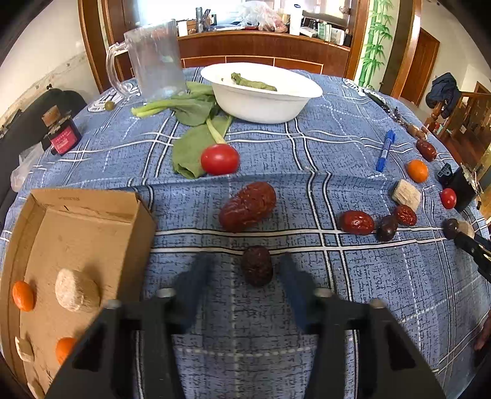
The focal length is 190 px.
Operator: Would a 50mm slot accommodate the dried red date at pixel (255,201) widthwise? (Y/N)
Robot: Y
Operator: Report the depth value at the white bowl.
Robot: 220mm
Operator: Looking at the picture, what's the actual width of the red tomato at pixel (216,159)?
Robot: 33mm
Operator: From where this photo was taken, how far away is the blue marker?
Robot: 216mm
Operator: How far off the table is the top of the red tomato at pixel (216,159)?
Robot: 23mm
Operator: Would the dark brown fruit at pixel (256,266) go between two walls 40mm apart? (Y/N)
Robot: Y
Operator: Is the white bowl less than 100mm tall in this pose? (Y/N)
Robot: Y
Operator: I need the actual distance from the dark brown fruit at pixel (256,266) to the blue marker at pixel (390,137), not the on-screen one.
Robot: 285mm
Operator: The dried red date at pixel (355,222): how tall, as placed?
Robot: 16mm
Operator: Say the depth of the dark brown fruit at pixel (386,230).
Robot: 125mm
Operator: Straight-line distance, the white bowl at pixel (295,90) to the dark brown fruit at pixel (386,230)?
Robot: 212mm
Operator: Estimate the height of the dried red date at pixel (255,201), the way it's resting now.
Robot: 20mm
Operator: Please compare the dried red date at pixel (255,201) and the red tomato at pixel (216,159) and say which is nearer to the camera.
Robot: the dried red date
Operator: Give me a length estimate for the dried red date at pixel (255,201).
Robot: 45mm
